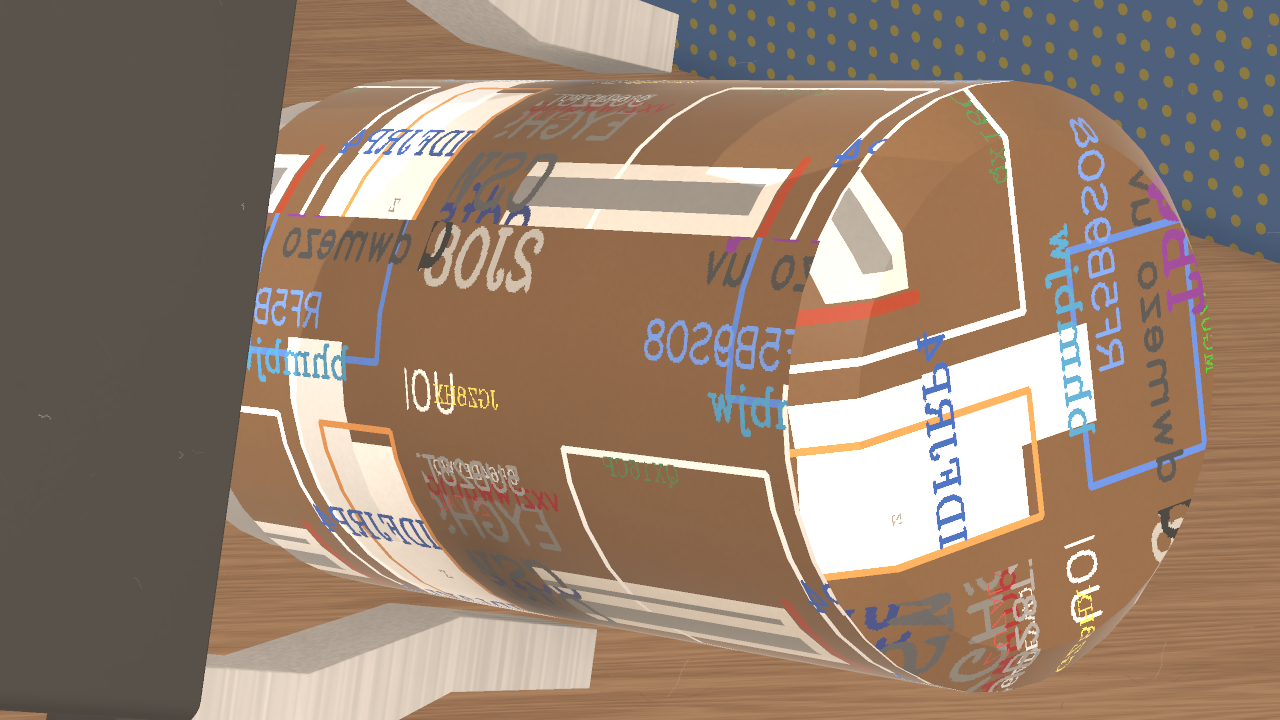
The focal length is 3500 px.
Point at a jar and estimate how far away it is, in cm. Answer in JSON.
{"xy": [732, 363], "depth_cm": 42.8}
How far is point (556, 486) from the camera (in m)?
0.46
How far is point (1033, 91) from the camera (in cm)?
44.4
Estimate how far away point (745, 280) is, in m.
0.43
